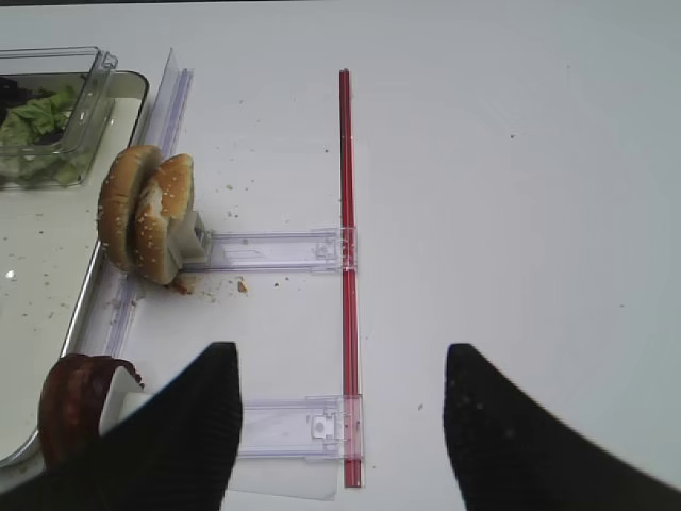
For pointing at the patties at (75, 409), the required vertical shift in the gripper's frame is down.
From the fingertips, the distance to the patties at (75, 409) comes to 216mm.
